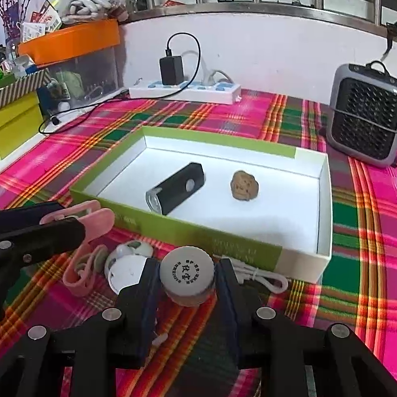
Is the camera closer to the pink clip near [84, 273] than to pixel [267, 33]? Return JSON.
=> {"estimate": true}
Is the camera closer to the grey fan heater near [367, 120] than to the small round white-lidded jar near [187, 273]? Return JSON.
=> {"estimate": false}
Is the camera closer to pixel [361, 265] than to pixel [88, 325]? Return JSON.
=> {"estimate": false}
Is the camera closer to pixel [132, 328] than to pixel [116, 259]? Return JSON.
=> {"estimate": true}
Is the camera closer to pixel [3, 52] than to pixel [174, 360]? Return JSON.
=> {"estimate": false}
